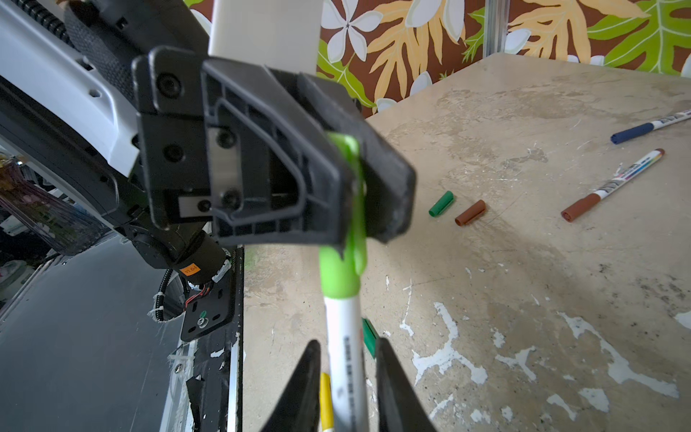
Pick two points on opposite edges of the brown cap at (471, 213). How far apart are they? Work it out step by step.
Physical span ≈ 4.3 cm
Edges: (456, 224), (485, 204)
Span in the image = √((485 - 456)² + (224 - 204)²) = 35 px
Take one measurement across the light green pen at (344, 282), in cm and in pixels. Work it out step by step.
Physical span ≈ 1.0 cm
Edges: (321, 282), (360, 282)
Span in the image = 360 - 321 = 39 px
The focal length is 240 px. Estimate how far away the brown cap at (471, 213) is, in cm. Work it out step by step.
Depth = focal length × physical span / span in the image = 240 × 4.3 / 35 = 29.5 cm
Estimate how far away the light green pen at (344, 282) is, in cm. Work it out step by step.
Depth = focal length × physical span / span in the image = 240 × 1.0 / 39 = 6.2 cm
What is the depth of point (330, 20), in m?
0.512
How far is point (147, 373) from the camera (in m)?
0.309
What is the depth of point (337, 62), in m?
0.560
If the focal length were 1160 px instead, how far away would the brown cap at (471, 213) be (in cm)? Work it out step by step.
Depth = focal length × physical span / span in the image = 1160 × 4.3 / 35 = 142.5 cm
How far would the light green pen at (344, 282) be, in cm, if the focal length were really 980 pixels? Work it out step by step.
Depth = focal length × physical span / span in the image = 980 × 1.0 / 39 = 25.1 cm
